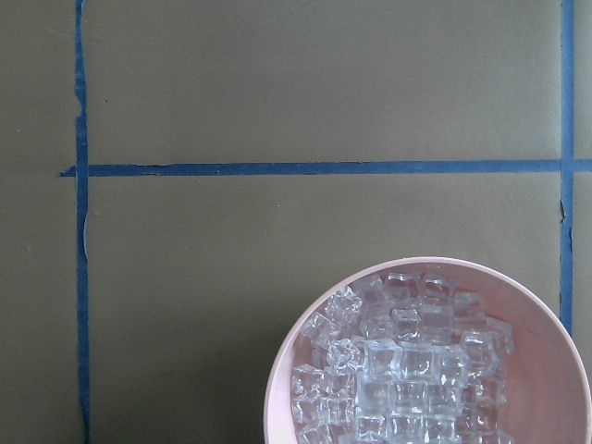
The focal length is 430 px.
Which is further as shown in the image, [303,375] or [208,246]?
[208,246]

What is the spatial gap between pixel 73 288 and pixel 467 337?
12.46 inches

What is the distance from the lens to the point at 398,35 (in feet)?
1.16

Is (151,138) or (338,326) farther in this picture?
(151,138)

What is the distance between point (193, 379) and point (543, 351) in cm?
26.8

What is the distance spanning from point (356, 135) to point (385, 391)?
0.654 ft

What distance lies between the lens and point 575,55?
350 mm

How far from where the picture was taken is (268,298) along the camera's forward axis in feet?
1.18

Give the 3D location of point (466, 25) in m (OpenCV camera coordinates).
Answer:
(0.139, -0.160, 0.351)

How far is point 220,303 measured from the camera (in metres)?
0.36

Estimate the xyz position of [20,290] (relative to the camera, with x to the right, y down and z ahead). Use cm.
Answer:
(-23.5, 6.0, 36.2)

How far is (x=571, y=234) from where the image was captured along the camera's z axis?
0.35m

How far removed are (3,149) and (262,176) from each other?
220mm

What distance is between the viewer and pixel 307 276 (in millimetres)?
358

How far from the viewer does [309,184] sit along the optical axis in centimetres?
35.7

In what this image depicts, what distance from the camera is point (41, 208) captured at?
0.36 meters

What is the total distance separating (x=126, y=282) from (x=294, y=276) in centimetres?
14.2

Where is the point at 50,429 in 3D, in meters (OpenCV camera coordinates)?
(-0.211, 0.179, 0.364)

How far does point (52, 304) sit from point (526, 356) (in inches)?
14.82

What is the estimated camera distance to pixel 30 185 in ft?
1.18

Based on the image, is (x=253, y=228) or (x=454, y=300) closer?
(x=454, y=300)
